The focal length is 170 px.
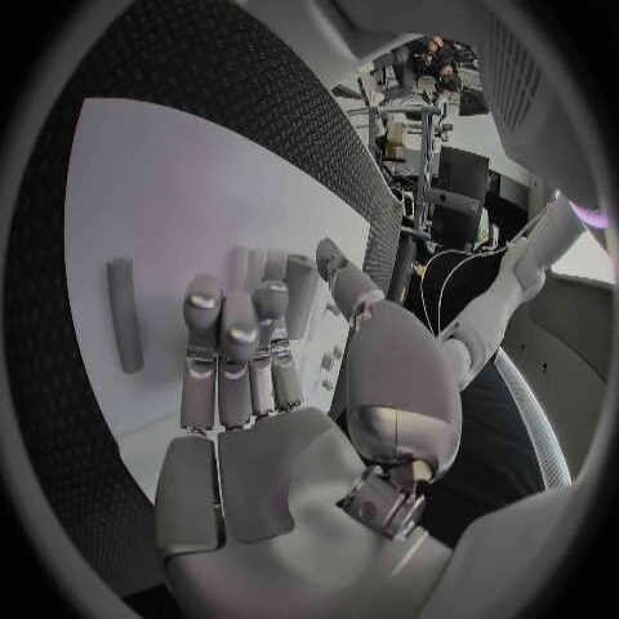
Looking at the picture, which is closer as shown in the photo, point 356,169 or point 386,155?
point 356,169

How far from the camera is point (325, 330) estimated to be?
265 mm

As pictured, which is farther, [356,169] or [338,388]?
[338,388]

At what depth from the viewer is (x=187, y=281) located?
9.9 centimetres

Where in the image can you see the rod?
[123, 330]

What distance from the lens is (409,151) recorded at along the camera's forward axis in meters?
1.892

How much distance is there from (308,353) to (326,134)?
0.753ft

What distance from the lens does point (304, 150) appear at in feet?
0.473

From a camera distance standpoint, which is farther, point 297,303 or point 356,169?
point 356,169

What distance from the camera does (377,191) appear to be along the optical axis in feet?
1.033

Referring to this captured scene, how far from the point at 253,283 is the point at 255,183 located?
0.213ft

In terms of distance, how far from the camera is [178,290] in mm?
95

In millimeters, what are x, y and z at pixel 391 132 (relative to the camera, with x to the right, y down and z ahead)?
(566, -936, 844)

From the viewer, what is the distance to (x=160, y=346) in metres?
0.091

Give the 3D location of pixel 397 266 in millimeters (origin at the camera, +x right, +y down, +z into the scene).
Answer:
(746, -270, 1283)

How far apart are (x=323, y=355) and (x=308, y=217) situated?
6.98 inches

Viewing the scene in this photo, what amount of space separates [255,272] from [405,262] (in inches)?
55.83

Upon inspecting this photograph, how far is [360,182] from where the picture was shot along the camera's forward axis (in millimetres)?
248
